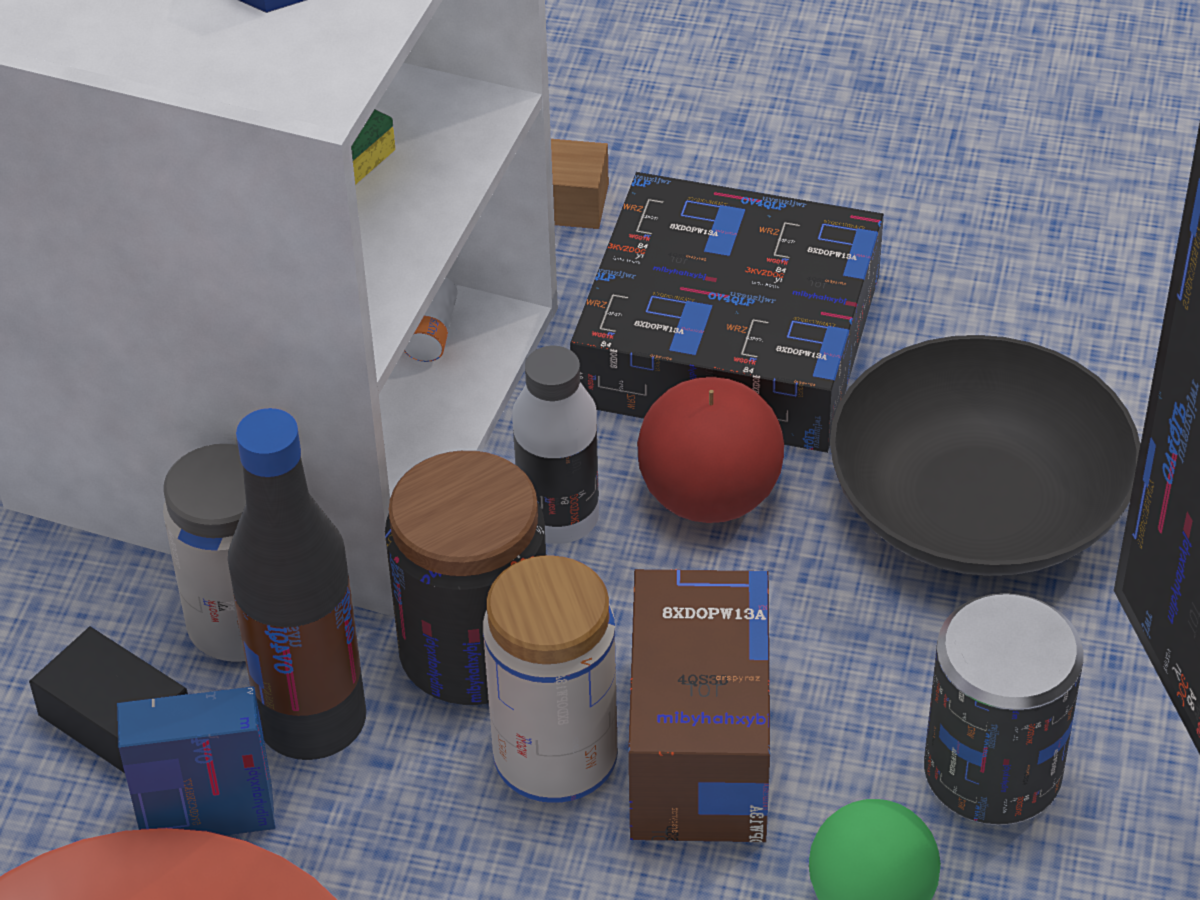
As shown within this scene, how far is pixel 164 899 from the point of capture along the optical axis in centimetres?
146.0

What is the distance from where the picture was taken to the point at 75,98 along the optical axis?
1.374m

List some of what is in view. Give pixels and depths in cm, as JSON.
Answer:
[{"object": "bottle", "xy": [558, 443], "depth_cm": 156.5}, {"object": "box", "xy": [730, 300], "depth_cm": 168.1}]

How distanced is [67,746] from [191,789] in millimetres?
110

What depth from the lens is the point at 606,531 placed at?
1634mm

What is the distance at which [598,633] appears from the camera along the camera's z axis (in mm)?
1419

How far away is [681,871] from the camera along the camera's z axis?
1477 mm

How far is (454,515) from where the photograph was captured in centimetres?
147.9

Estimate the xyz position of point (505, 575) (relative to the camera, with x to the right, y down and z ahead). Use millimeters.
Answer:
(-48, 64, 1439)

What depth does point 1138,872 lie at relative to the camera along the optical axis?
1472 mm

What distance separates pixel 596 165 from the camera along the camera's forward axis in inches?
70.50

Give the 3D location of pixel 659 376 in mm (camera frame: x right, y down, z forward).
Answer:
(35, -43, 1661)

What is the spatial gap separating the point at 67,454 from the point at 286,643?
219 millimetres

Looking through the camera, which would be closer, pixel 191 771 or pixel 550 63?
pixel 191 771

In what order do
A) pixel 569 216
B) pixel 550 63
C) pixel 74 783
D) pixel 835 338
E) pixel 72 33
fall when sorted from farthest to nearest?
pixel 550 63, pixel 569 216, pixel 835 338, pixel 74 783, pixel 72 33

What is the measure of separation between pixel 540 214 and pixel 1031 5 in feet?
1.481

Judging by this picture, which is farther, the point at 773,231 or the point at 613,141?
the point at 613,141

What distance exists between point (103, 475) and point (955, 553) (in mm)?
484
